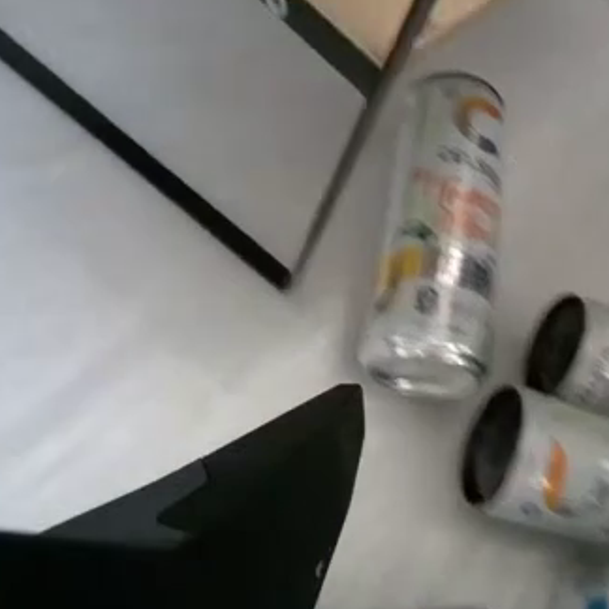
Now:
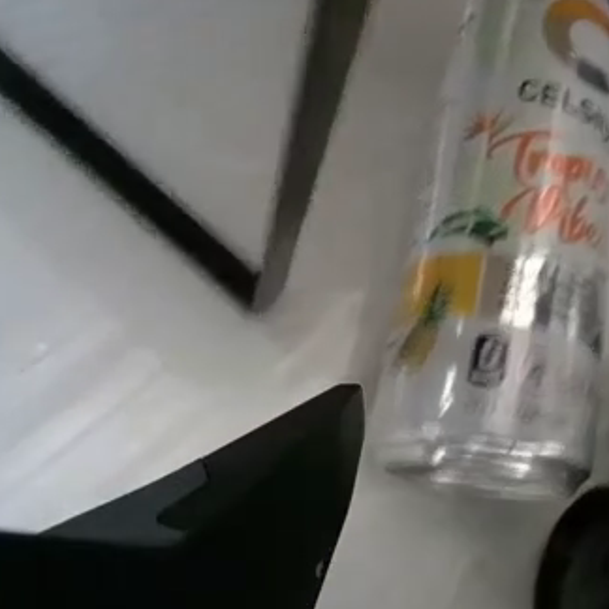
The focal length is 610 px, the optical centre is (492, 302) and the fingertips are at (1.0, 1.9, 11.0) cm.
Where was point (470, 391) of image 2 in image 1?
[417, 317]
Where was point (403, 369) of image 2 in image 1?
[378, 311]
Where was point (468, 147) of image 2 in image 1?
[411, 188]
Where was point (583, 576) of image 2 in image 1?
[490, 438]
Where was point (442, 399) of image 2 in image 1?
[401, 324]
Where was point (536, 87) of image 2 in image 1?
[449, 152]
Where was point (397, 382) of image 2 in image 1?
[375, 319]
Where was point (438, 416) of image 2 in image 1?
[398, 333]
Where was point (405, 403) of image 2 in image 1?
[380, 330]
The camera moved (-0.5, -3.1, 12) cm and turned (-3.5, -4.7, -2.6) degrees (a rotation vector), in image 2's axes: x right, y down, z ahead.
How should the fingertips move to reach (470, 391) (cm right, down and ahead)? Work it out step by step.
In image 1: (417, 317)
Lens distortion: small
Corrected for the turn = (417, 317) rotated by (3.5, 4.7, 2.6) degrees = (468, 277)
Disparity in y = 277 - 391 = -114 px
Pixels from centre = 277 - 302 = -25 px
Depth = (focal length · move down - pixels from centre · move ahead) / disparity = (610 · (-3.1) - (-25) · 12) / (-114) = (-1891 - (-300)) / (-114) = -1591 / (-114) = 14.0 cm
Right of the camera = (x - centre x) · depth / focal length = (470 - 492) · 14.0 / 610 = -0.5 cm
Down from the camera = (y - centre y) · depth / focal length = (391 - 302) · 14.0 / 610 = 2.0 cm
From the fingertips = (right, down, depth) - fingertips = (-0.5, 2.0, 14.0) - (1.0, 1.9, 11.0) = (-1.5, 0.1, 3.0) cm
Is that point where the fingertips would close? no
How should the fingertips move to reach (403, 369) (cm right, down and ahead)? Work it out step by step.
In image 1: (378, 311)
Lens distortion: small
Corrected for the turn = (378, 311) rotated by (3.5, 4.7, 2.6) degrees = (430, 270)
Disparity in y = 270 - 369 = -99 px
Pixels from centre = 270 - 302 = -32 px
Depth = (focal length · move down - pixels from centre · move ahead) / disparity = (610 · (-3.1) - (-32) · 12) / (-99) = (-1891 - (-384)) / (-99) = -1507 / (-99) = 15.2 cm
Right of the camera = (x - centre x) · depth / focal length = (403 - 492) · 15.2 / 610 = -2.2 cm
Down from the camera = (y - centre y) · depth / focal length = (369 - 302) · 15.2 / 610 = 1.7 cm
From the fingertips = (right, down, depth) - fingertips = (-2.2, 1.7, 15.2) - (1.0, 1.9, 11.0) = (-3.2, -0.2, 4.2) cm
Is that point where the fingertips would close? no
